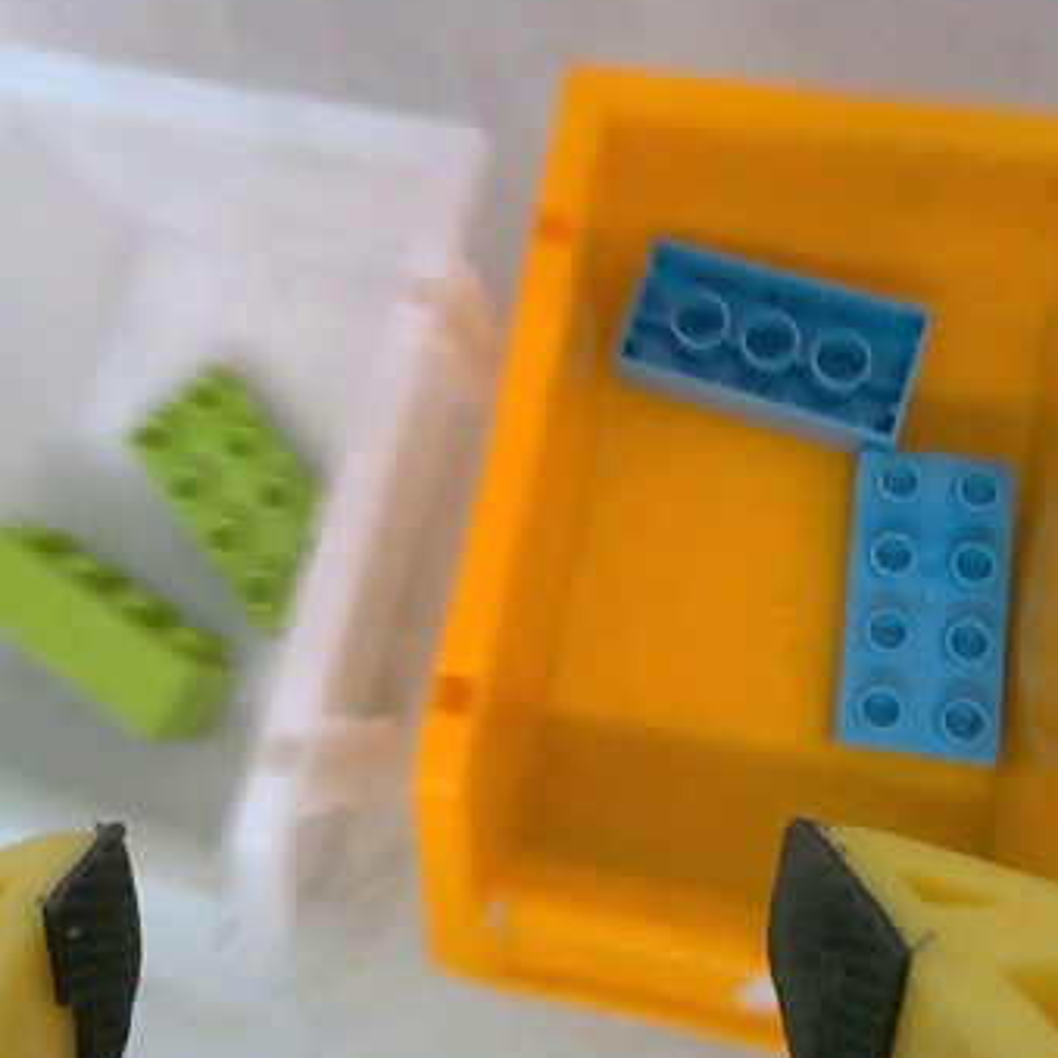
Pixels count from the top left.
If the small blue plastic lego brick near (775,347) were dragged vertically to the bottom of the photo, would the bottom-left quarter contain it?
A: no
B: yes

A: no

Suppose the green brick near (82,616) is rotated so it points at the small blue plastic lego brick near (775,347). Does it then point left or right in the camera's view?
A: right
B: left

A: right

